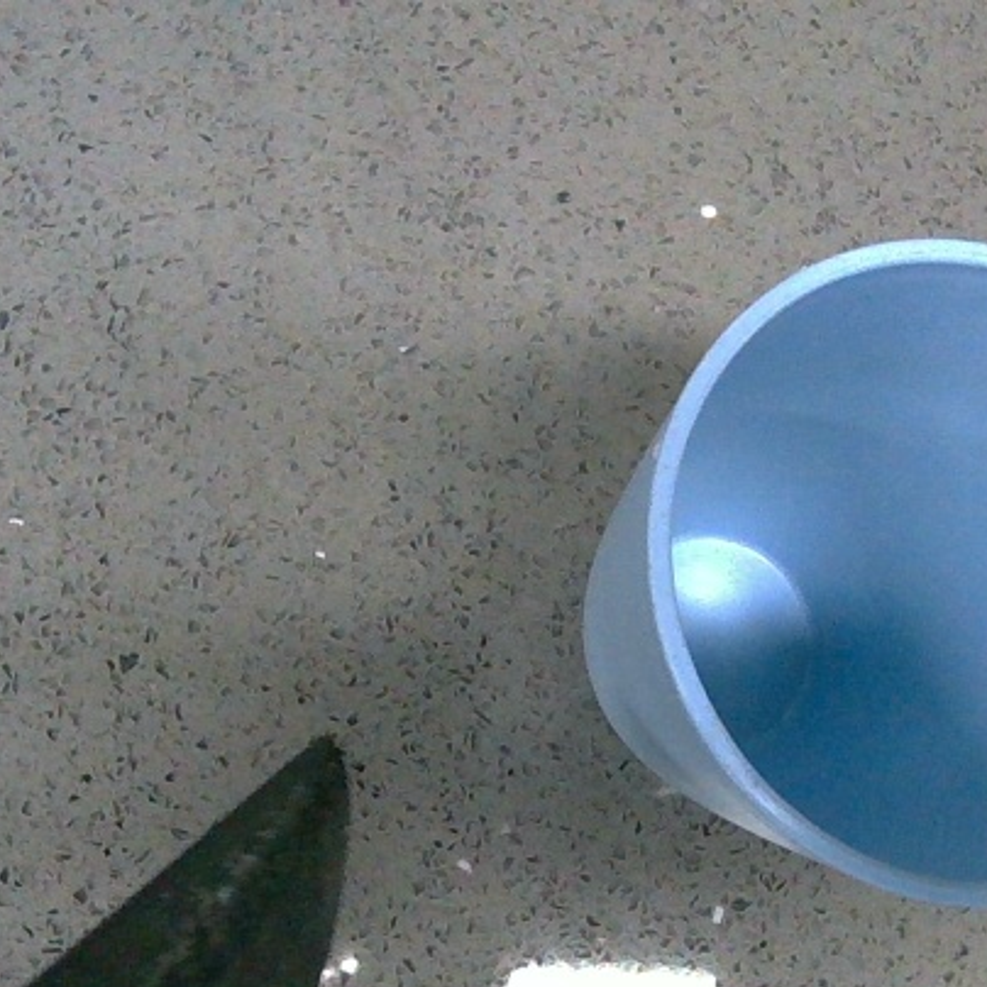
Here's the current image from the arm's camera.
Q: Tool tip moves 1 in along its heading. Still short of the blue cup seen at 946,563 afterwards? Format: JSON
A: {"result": true}
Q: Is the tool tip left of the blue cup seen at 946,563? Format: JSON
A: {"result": true}
